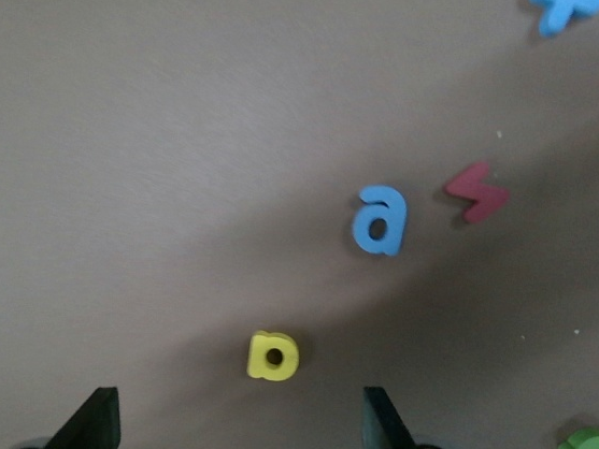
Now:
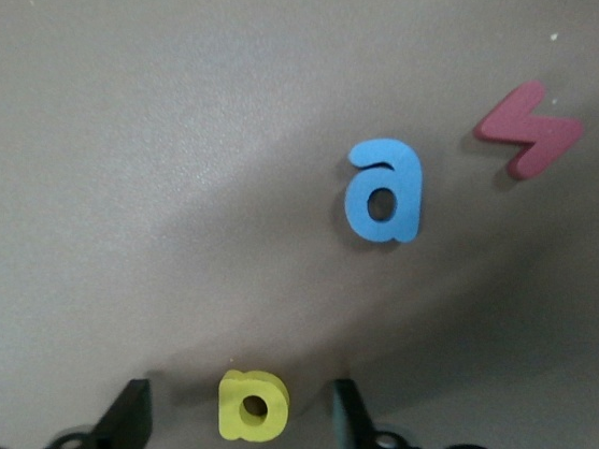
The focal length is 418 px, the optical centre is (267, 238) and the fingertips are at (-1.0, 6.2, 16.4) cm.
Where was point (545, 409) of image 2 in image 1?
[468, 376]
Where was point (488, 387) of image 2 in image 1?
[433, 357]
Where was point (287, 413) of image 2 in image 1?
[298, 362]
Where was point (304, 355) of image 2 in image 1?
[314, 323]
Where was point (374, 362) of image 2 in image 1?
[361, 332]
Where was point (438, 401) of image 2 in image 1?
[400, 363]
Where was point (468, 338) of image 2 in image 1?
[424, 322]
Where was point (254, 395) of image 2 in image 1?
[276, 348]
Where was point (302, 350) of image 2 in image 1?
[312, 320]
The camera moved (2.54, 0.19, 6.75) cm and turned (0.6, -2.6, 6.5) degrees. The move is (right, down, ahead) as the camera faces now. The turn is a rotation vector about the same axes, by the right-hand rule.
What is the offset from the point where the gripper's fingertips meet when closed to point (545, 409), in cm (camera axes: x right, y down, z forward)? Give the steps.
In image 1: (468, 376)
Lens distortion: small
Without the rotation = (468, 376) rotated by (-0.6, 2.6, -6.5) degrees = (508, 359)
Disparity in y = 359 − 409 = -50 px
Pixels from centre = 359 − 238 = 121 px
Depth = (focal length × move down − pixels from centre × move ahead) / disparity = (418 × 0.19 − 121 × 6.75) / (-50) = (79.42 − 816.75) / (-50) = -737.33 / (-50) = 14.7 cm
Right of the camera ≈ 9.9 cm
Down from the camera ≈ 6.1 cm
Offset = (right, down, depth) − fingertips = (9.9, 6.1, 14.7) − (-1.0, 6.2, 16.4) = (10.9, -0.1, -1.7) cm
Would the fingertips close on that exact spot? no
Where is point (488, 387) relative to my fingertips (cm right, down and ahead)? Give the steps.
In image 1: (433, 357)
Lens distortion: small
Without the rotation = (433, 357) rotated by (-0.6, 2.6, -6.5) degrees = (469, 343)
Disparity in y = 343 − 387 = -44 px
Pixels from centre = 343 − 238 = 105 px
Depth = (focal length × move down − pixels from centre × move ahead) / disparity = (418 × 0.19 − 105 × 6.75) / (-44) = (79.42 − 708.75) / (-44) = -629.33 / (-44) = 14.3 cm
Right of the camera = (x − centre x) × depth / focal length = (488 − 267) × 14.3 / 418 = 7.6 cm
Down from the camera = (y − centre y) × depth / focal length = (387 − 238) × 14.3 / 418 = 5.1 cm
Offset = (right, down, depth) − fingertips = (7.6, 5.1, 14.3) − (-1.0, 6.2, 16.4) = (8.6, -1.1, -2.1) cm
Would the fingertips close on that exact spot? no
